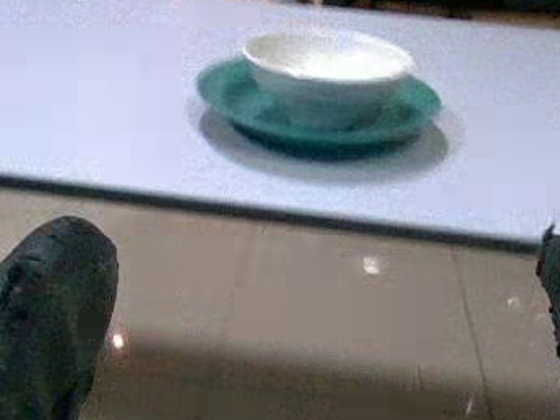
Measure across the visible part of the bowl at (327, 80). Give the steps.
True span ~ 12.4 cm
Edge pixels: (255, 80), (403, 80)
Apparent span = 403 - 255 = 148 px
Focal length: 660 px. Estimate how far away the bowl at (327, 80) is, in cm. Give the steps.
Depth = focal length * true span / apparent span = 660 * 12.4 / 148 = 55.3 cm
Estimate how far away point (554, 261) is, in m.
0.096
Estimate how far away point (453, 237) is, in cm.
44.8
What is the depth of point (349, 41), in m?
0.634
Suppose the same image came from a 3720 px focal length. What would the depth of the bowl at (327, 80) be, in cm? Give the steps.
Depth = focal length * true span / apparent span = 3720 * 12.4 / 148 = 311.7 cm
